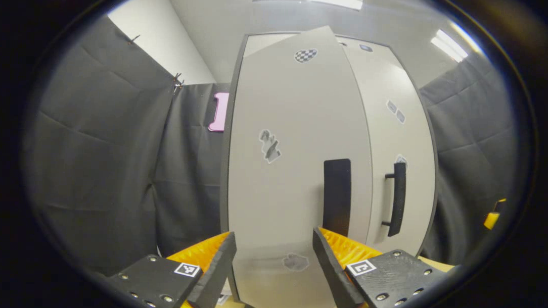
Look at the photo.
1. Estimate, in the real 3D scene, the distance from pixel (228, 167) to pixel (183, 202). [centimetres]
Roughly 73.6 centimetres
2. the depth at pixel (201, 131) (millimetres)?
Roughly 987 millimetres
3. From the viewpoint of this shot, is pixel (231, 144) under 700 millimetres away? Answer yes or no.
Yes
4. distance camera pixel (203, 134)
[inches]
Roughly 38.6 inches
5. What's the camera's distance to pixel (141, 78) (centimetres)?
Roughly 69.6 centimetres
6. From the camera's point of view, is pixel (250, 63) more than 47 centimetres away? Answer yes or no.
No
